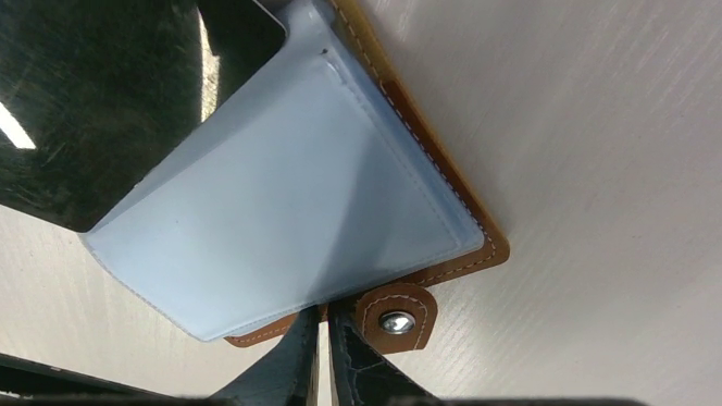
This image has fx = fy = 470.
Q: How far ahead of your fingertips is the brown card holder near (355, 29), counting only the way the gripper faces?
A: 9 millimetres
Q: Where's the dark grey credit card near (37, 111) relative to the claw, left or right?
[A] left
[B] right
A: A
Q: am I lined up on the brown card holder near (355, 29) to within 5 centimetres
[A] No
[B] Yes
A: A
